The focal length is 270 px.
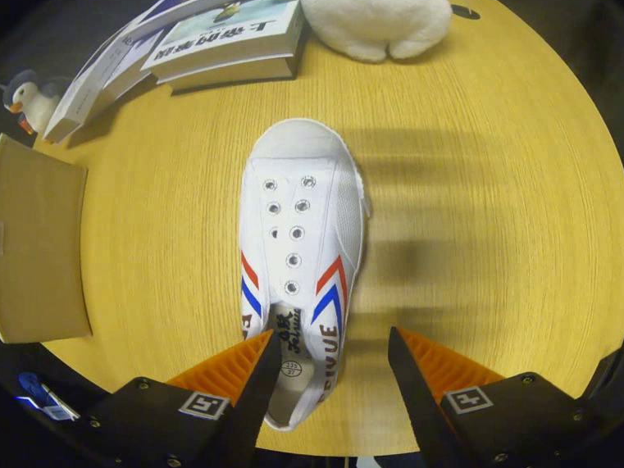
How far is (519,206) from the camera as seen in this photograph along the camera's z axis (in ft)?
0.590

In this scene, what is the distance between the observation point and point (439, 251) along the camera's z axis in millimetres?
192

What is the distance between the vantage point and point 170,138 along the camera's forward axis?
0.836 feet

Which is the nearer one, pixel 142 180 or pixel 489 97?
pixel 489 97

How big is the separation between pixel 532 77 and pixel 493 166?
178 millimetres

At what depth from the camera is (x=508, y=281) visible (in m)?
0.177

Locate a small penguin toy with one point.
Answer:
(34, 102)

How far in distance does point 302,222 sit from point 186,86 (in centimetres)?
25.1

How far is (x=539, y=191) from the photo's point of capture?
0.577 feet

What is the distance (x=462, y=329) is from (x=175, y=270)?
0.869ft

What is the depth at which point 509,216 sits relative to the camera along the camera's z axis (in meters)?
0.181

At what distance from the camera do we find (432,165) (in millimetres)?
199

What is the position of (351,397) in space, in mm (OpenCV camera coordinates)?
(31, 167, 194)

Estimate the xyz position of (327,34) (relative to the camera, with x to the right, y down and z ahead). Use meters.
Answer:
(0.010, -0.224, 0.193)

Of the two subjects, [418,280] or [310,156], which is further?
[418,280]

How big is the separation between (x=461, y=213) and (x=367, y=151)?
3.81 inches

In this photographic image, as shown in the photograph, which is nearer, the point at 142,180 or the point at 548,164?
the point at 548,164

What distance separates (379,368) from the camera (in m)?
0.193
